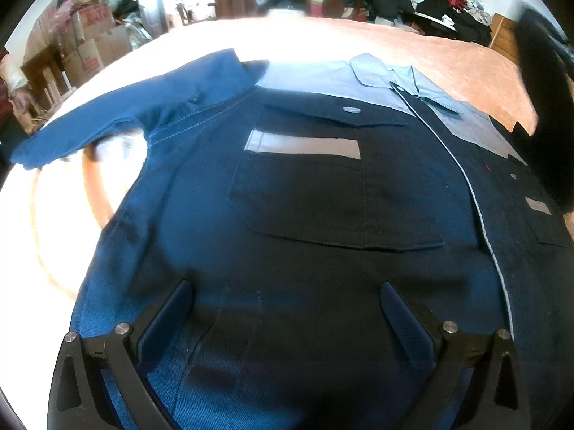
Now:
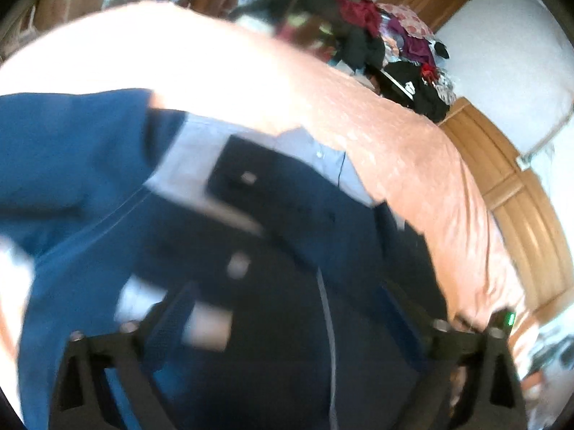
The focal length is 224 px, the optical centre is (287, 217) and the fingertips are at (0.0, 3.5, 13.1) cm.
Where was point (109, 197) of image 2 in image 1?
[222, 92]
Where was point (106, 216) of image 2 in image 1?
[223, 101]
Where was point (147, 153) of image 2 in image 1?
[248, 74]
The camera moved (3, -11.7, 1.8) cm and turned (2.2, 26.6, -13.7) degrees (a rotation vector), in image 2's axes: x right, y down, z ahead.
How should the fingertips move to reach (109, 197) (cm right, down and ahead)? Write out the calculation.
Same point in image 1: (222, 92)
Lens distortion: too large to triangulate
Depth by eye ≈ 14.4 cm
Right of the camera ≈ -15.1 cm
Down from the camera ≈ -1.7 cm
From the fingertips = (right, down, depth) - fingertips = (-15.1, -1.7, 14.4) - (0.0, 3.5, 13.1) = (-15.1, -5.2, 1.3) cm
Between the fingers? no
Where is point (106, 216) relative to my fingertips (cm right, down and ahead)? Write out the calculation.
Same point in image 1: (223, 101)
Lens distortion: too large to triangulate
Depth by eye ≈ 13.6 cm
Right of the camera ≈ -14.6 cm
Down from the camera ≈ -0.1 cm
From the fingertips = (right, down, depth) - fingertips = (-14.6, -0.1, 13.6) - (0.0, 3.5, 13.1) = (-14.6, -3.6, 0.5) cm
Between the fingers? no
